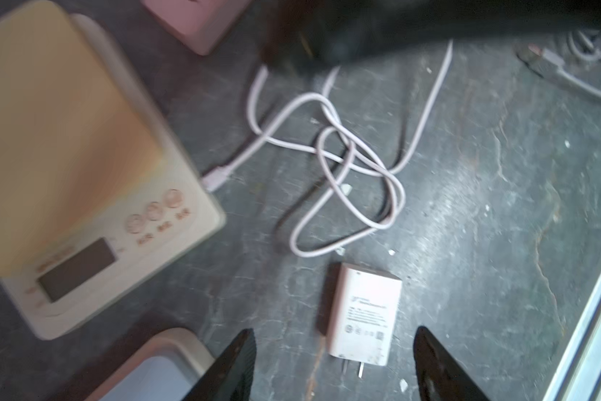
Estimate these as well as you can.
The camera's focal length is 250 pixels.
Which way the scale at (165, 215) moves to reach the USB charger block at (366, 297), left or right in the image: right.
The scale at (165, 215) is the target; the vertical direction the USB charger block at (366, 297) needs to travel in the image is up.
